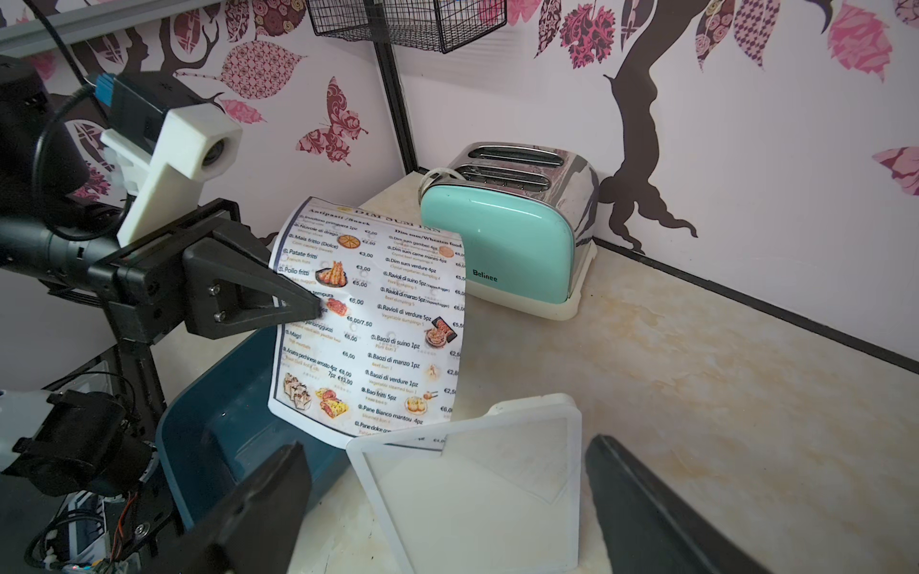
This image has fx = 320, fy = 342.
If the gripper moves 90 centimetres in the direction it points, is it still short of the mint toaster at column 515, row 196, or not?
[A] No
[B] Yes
A
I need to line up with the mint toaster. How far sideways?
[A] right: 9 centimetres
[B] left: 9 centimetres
A
